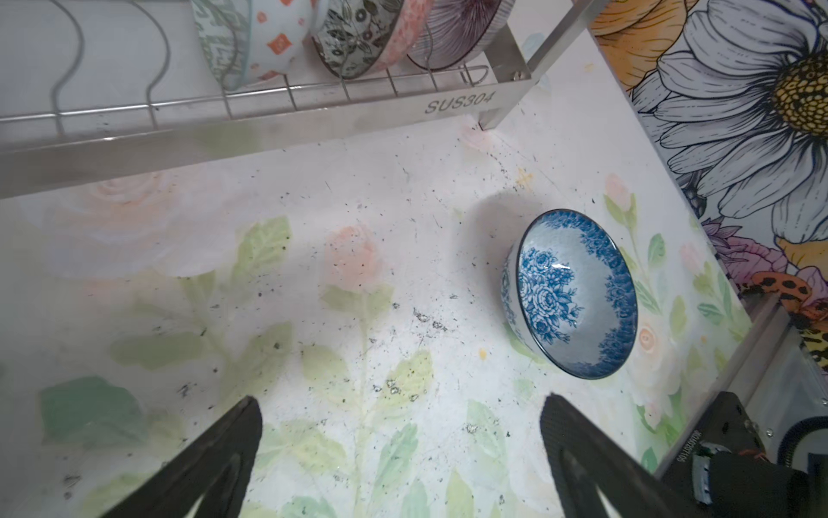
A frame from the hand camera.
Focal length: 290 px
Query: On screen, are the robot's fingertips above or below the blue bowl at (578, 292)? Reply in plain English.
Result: The robot's fingertips appear below the blue bowl at (578, 292) in the image.
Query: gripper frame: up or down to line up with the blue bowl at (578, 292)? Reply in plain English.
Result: Go down.
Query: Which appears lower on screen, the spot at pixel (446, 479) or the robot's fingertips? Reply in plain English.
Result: The spot at pixel (446, 479) is lower in the photo.
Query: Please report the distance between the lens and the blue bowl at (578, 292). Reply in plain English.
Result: Roughly 26.1 centimetres.
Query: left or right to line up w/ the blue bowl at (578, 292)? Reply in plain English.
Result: The answer is right.
